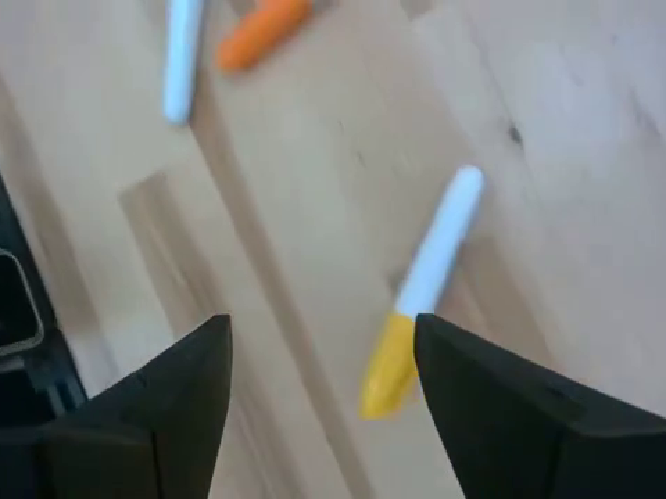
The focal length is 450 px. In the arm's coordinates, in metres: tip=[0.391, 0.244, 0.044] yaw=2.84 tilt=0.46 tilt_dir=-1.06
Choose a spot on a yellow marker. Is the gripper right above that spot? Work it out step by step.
Yellow marker: at (422, 294)
Where the gripper would land: (360, 297)
Error right in the picture ≈ 0.021 m
Error up in the picture ≈ 0.002 m
Picture right, in the arm's axes = (cos(yaw), sin(yaw)) = (cos(2.84), sin(2.84)) = (-0.955, 0.297)
Picture up, in the arm's axes = (-sin(yaw), cos(yaw)) = (-0.297, -0.955)
Move = error right * picture right + error up * picture up = 0.021 * (-0.955, 0.297) + 0.002 * (-0.297, -0.955) = (-0.021, 0.004) m
Target = tip + move = (0.391, 0.244) + (-0.021, 0.004) = (0.370, 0.248) m
Length of the move = sqrt((-0.021)^2 + 0.004^2) = 0.021 m
Lined up (within 0.02 m)? 0.021 >= 0.02, so no
